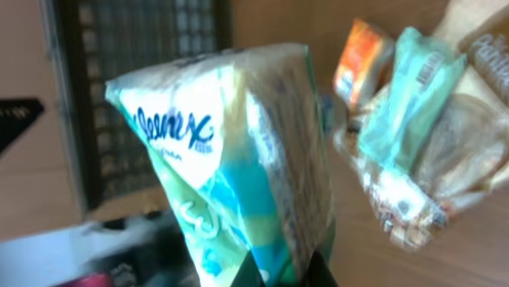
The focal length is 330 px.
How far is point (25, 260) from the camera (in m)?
2.589
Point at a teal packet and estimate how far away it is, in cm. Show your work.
Position in the image: (429, 69)
Edge pixels: (377, 163), (438, 40)
Apparent size = sqrt((438 - 377)^2 + (163 - 40)^2) = 137 px
Actual size: about 12.3 cm
Depth = focal length * actual size / apparent size = 330 * 12.3 / 137 = 29.6 cm
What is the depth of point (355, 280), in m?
0.429
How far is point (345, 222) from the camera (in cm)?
43.1
